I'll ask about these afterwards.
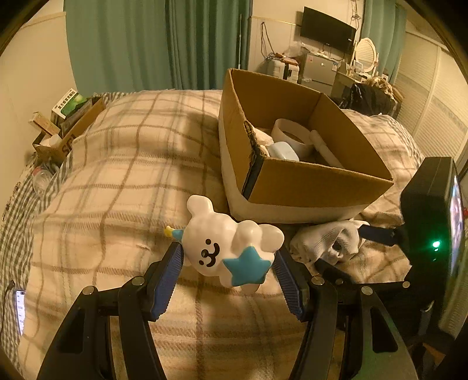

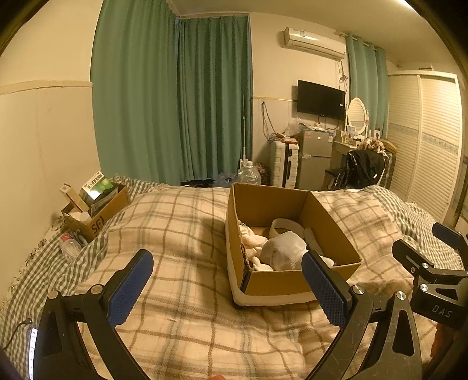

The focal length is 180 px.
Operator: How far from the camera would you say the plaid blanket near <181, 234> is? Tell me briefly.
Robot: Approximately 31.5 cm.
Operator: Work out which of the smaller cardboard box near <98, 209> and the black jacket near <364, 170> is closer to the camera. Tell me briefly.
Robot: The smaller cardboard box is nearer the lens.
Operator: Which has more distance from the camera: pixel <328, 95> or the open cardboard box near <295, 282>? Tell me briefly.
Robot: The farther one is pixel <328, 95>.
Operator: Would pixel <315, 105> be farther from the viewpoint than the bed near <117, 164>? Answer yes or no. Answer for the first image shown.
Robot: Yes
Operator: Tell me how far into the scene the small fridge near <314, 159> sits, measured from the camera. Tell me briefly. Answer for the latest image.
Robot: I'd estimate 186.4 cm.
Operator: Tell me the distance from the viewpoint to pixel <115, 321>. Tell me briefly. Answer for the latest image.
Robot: The camera is 5.4 cm from pixel <115, 321>.
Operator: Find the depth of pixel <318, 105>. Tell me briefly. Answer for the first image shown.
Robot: 27.4 cm.
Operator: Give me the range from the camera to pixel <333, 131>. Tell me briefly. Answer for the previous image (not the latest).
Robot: Estimated at 24.9 cm.
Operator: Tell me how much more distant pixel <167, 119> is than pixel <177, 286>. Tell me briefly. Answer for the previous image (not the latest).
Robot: Around 11.2 cm deeper.
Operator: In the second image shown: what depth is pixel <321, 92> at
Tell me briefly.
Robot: About 177.6 cm.
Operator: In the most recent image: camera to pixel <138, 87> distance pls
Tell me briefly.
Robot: 101.1 cm or so.
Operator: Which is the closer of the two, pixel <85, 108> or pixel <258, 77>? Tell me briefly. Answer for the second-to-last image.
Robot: Going with pixel <258, 77>.
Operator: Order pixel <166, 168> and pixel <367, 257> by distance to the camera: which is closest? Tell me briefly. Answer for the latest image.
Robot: Pixel <367, 257> is in front.
